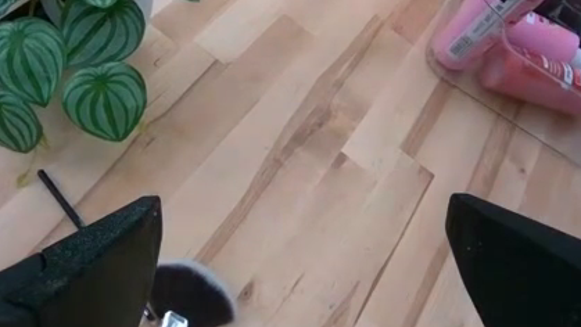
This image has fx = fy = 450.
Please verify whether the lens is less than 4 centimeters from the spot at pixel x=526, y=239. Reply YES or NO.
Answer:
NO
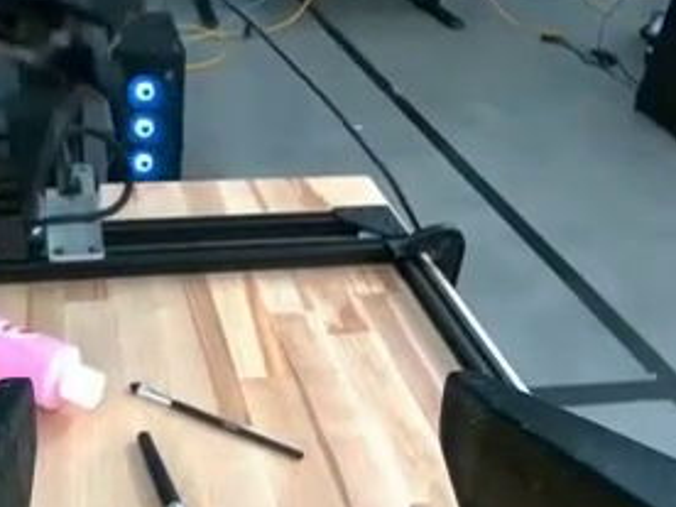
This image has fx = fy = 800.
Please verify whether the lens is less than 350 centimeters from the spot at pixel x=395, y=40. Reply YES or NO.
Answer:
NO
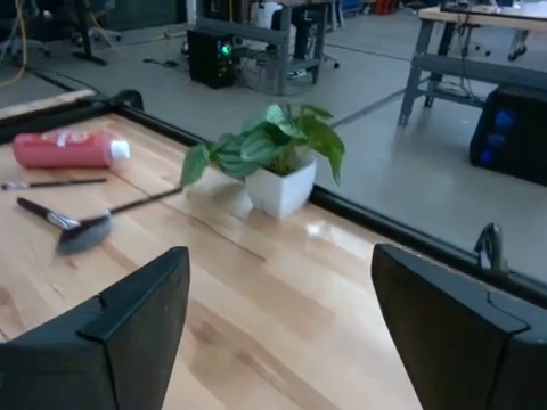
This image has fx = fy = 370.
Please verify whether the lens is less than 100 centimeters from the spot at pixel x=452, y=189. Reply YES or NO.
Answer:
NO
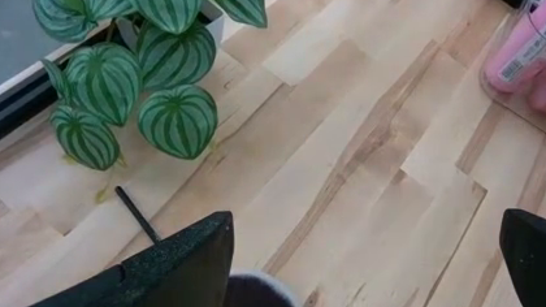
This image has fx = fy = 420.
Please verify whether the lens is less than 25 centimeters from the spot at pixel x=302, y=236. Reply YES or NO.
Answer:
NO
